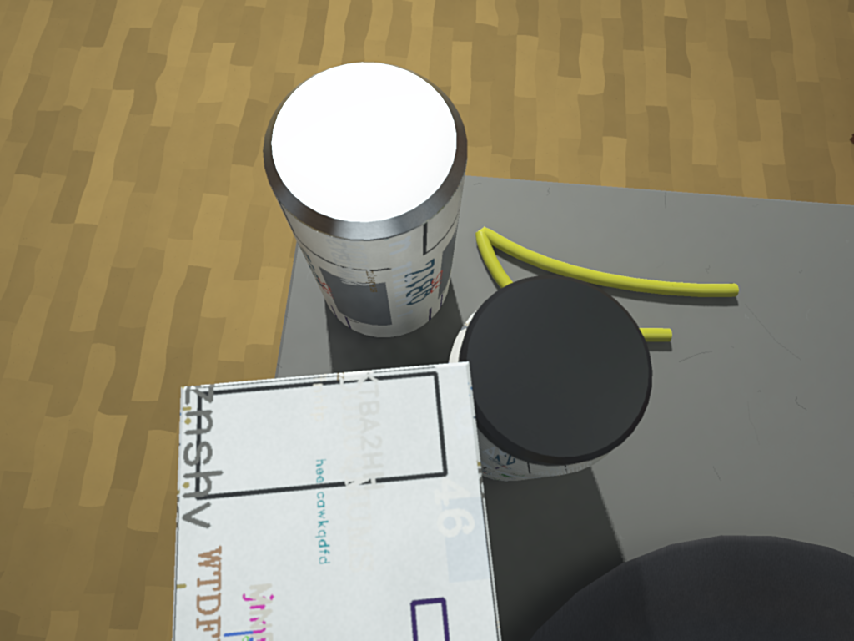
Query: Camera distance of the can at <371, 190>? Roughly is fine.
Result: Approximately 0.17 m
Query: Camera distance of the jar at <553, 376>? Roughly is fine.
Result: Approximately 0.17 m
Query: Camera distance of the spot at <173, 467>? Roughly is fine.
Result: Approximately 1.03 m
Query: Camera distance of the spot at <566, 50>? Roughly is fine.
Result: Approximately 1.32 m
Query: Camera distance of the spot at <228, 429>? Roughly is fine.
Result: Approximately 0.11 m
